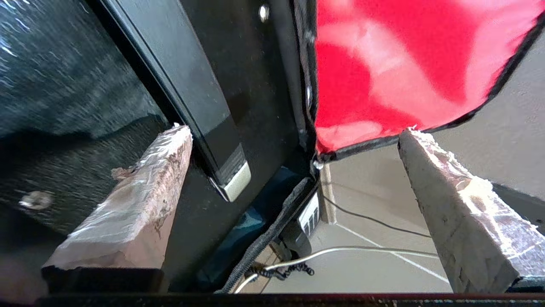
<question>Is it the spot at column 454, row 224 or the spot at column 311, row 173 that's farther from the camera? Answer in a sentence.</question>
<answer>Between the spot at column 454, row 224 and the spot at column 311, row 173, the more distant from the lens is the spot at column 311, row 173.</answer>
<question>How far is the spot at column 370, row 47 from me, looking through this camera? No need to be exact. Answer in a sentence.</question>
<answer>From the lens, the spot at column 370, row 47 is about 218mm away.</answer>
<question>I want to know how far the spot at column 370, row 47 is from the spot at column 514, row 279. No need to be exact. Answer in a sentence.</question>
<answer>The real-world distance between the spot at column 370, row 47 and the spot at column 514, row 279 is approximately 194mm.</answer>
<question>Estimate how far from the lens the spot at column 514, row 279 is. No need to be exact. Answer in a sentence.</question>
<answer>The spot at column 514, row 279 has a depth from the camera of 62mm.</answer>
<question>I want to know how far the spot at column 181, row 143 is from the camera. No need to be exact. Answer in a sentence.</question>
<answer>The spot at column 181, row 143 is at a depth of 107mm.</answer>
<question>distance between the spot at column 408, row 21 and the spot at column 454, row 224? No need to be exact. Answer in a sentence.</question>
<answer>Measured point to point, the spot at column 408, row 21 and the spot at column 454, row 224 are 178mm apart.</answer>
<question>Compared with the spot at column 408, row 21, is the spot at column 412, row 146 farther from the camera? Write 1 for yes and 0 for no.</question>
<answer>0</answer>
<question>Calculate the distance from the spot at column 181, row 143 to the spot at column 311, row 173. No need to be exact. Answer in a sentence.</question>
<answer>A string stretched from the spot at column 181, row 143 to the spot at column 311, row 173 would measure 195mm.</answer>
